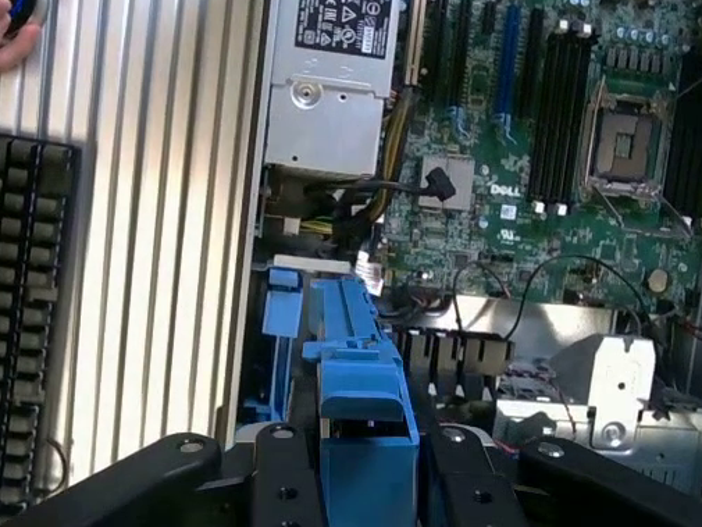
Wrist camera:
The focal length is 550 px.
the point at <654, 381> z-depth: 44cm
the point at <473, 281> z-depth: 49cm
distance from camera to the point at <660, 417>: 42cm
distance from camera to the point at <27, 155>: 40cm
